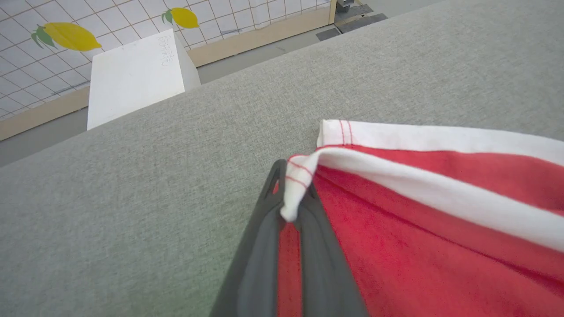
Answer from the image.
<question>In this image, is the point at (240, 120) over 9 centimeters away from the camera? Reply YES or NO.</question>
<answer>YES.</answer>
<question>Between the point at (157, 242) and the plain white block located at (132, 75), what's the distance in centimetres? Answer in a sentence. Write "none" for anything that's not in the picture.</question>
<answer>The distance is about 46.3 centimeters.</answer>
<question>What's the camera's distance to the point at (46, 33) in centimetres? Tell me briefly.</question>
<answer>About 42.0 centimeters from the camera.</answer>
